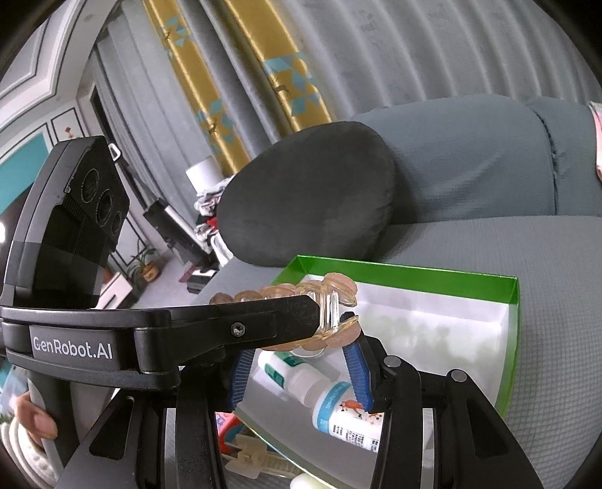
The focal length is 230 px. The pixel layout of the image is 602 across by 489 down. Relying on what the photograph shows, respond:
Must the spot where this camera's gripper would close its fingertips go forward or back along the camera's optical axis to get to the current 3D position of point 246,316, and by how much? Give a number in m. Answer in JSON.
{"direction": "back", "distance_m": 0.057}

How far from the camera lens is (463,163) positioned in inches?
12.64

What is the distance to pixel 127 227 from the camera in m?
1.84

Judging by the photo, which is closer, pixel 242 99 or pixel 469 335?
pixel 469 335

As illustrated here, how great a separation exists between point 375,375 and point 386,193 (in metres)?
0.25

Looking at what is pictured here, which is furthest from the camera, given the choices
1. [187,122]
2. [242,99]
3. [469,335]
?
[187,122]

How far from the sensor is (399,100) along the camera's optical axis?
63.4cm

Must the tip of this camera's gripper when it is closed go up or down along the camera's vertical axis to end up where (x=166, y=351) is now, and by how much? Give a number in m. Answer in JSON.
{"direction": "up", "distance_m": 0.016}

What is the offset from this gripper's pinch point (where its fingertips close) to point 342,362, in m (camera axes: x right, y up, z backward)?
(0.046, -0.079, -0.103)

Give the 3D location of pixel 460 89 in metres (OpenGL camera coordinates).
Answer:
(0.563, 0.584, -0.497)

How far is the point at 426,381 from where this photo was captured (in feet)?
0.22

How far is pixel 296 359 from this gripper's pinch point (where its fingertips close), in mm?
120

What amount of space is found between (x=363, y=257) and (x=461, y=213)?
9.69 inches

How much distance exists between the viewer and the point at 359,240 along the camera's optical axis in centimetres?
30.2

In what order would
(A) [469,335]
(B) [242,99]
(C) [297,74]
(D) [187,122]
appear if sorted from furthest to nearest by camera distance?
(D) [187,122], (B) [242,99], (C) [297,74], (A) [469,335]

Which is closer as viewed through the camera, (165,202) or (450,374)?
(450,374)

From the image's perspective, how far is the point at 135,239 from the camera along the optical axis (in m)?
1.91

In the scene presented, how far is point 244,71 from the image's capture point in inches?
27.38

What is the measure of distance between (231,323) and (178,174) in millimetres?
1564

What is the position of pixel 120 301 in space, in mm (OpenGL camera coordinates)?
(-1541, -383, -1549)

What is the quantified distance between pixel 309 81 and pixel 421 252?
2.695ft

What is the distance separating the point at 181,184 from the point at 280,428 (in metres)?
1.55

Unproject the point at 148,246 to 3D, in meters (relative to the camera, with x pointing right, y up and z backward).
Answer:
(-1.525, 0.104, -1.996)

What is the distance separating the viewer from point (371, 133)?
1.075ft

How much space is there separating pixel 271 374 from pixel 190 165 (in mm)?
1371

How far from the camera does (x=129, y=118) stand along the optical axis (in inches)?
44.38

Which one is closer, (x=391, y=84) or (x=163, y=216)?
(x=391, y=84)
